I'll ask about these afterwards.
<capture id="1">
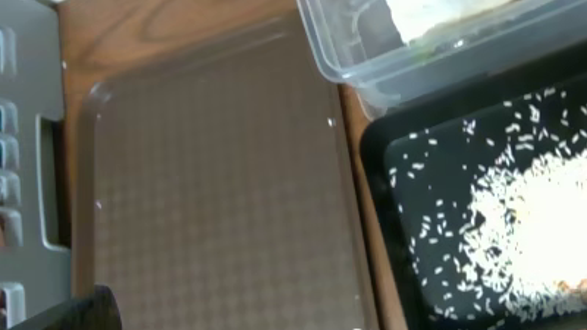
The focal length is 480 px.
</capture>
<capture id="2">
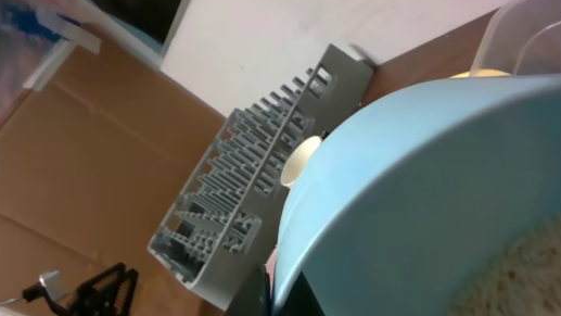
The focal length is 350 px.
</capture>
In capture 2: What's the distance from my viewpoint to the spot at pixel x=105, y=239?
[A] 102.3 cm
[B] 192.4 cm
A

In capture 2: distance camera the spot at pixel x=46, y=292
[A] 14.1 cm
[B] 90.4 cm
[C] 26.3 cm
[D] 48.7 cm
D

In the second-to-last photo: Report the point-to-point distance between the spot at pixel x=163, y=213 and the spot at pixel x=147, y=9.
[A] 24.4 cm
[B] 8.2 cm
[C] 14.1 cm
A

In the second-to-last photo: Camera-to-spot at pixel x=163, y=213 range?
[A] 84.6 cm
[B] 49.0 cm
B

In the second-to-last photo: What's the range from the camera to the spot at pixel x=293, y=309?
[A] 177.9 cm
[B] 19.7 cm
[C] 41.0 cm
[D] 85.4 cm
C

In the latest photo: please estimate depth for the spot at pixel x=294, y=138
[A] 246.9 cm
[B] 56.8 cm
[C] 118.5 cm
B

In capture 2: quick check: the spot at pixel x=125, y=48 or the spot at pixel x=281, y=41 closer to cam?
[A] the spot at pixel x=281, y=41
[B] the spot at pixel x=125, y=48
A

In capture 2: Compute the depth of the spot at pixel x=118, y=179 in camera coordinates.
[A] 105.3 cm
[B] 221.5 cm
A

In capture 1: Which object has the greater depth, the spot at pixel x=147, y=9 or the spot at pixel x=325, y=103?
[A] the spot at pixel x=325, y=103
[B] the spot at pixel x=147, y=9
B

